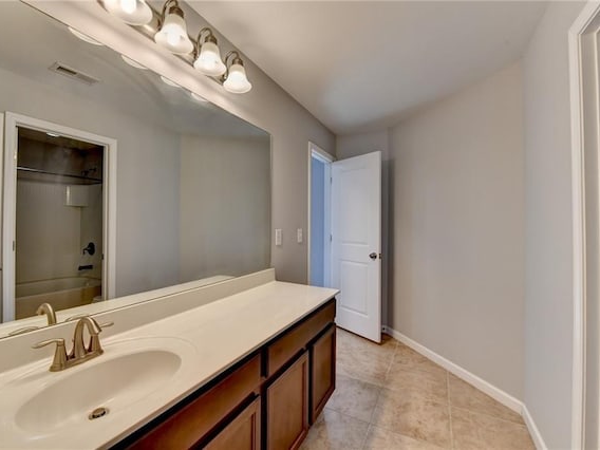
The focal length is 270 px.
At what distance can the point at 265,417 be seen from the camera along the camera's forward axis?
3.59 feet

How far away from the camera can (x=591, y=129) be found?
1077 millimetres

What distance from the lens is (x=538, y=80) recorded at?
152 cm

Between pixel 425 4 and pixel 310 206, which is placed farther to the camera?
pixel 310 206

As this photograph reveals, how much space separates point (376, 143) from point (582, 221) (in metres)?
2.34

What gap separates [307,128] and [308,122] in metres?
0.08

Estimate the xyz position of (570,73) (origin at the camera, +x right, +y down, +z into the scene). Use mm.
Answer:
(1132, -634, 1141)

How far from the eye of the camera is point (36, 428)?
2.23 ft

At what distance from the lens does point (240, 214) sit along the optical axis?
6.02 feet

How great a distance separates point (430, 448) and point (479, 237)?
1442 millimetres

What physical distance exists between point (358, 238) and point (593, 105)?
2.13 metres

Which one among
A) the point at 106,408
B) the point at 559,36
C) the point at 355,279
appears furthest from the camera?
the point at 355,279

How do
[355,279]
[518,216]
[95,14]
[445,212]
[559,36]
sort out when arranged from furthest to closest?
[355,279] → [445,212] → [518,216] → [559,36] → [95,14]

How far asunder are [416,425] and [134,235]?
1.93 metres

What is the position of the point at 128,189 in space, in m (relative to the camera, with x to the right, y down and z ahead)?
(-0.74, -0.15, 1.18)

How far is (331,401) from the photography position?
1898mm

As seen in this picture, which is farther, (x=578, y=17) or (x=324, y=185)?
(x=324, y=185)

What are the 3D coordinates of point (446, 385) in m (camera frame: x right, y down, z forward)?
(1.13, 1.24, 2.11)

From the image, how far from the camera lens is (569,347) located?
46.0 inches

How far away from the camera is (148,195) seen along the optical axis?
4.15 feet

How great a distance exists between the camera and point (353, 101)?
8.18ft

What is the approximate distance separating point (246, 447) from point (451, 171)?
2377 millimetres

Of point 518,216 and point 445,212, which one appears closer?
point 518,216
